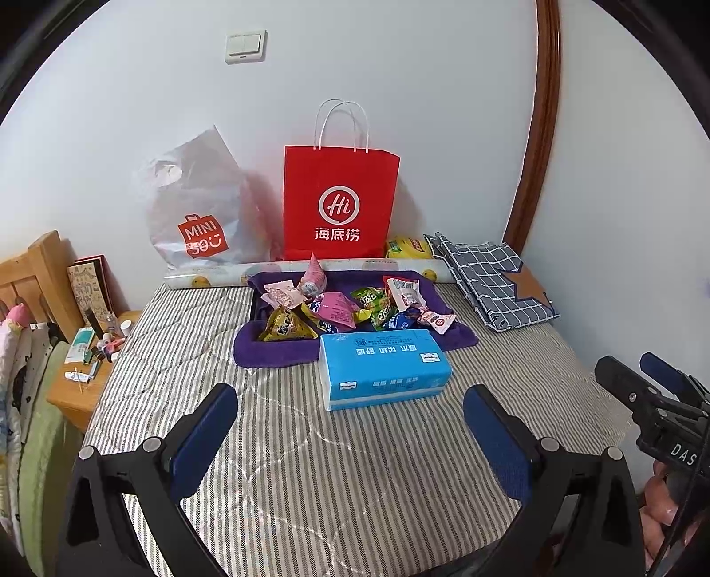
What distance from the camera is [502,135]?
0.560 metres

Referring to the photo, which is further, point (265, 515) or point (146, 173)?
point (146, 173)

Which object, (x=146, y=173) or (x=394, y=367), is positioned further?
(x=146, y=173)

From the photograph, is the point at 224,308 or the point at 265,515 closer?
the point at 265,515

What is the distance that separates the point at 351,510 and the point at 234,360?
0.825 ft

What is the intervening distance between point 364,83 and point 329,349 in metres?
0.563

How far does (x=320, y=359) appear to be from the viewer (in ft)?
1.170

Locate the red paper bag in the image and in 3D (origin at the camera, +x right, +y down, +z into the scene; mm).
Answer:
[339, 202], at (-23, -215, 527)

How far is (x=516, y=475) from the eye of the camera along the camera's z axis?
0.197 feet

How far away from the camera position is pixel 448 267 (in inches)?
24.17

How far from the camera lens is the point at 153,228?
1.428ft

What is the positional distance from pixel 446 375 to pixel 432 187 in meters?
0.524

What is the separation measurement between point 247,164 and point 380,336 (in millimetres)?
482

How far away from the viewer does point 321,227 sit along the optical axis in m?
0.554

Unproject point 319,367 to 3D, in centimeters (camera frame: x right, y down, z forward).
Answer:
(-4.2, 8.1, 36.4)

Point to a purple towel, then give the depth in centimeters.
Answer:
(275, 352), 35.5 centimeters

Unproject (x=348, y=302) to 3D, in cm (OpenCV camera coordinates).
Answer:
(-0.3, -0.8, 41.5)

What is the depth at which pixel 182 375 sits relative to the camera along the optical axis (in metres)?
0.328

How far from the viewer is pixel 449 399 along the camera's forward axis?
1.138ft

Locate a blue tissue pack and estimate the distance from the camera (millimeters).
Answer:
(381, 368), 308 millimeters
